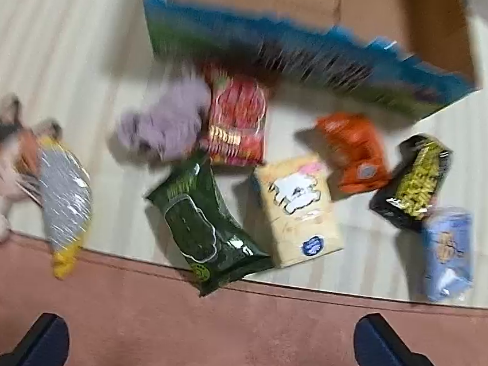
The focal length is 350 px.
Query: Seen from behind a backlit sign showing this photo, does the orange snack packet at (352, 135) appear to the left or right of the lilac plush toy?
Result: left
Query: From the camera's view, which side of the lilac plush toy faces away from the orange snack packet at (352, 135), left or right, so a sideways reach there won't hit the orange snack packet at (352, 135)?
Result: left
